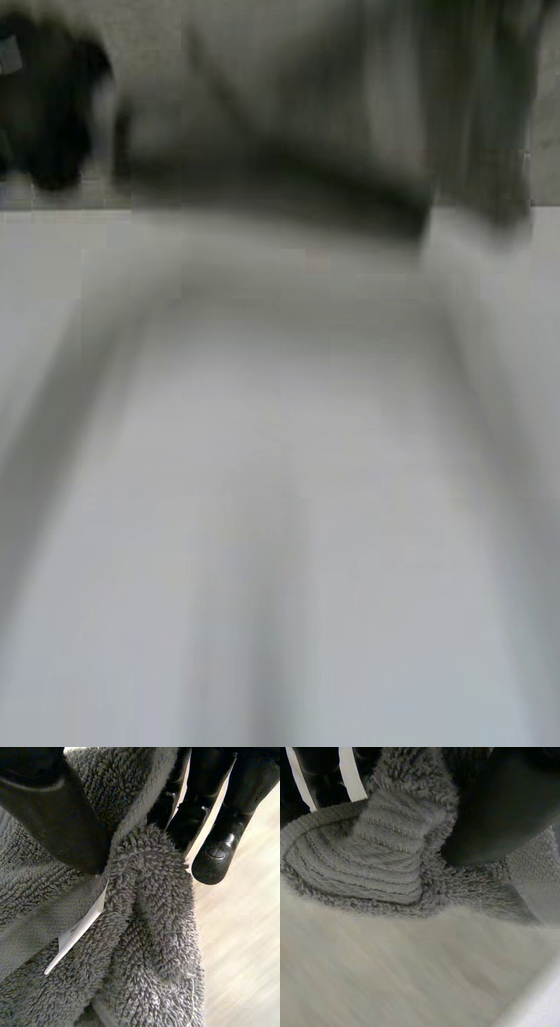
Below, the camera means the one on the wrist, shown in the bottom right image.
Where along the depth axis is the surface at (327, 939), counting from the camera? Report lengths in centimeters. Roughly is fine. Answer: 56 cm.
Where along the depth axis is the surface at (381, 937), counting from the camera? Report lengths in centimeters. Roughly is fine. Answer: 59 cm.
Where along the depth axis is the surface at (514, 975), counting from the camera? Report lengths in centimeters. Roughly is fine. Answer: 66 cm.
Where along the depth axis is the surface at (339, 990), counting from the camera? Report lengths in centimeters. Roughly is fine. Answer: 55 cm.
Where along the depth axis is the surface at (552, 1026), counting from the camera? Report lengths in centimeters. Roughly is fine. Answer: 53 cm.
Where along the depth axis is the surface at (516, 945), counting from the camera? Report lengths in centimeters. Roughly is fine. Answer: 68 cm.
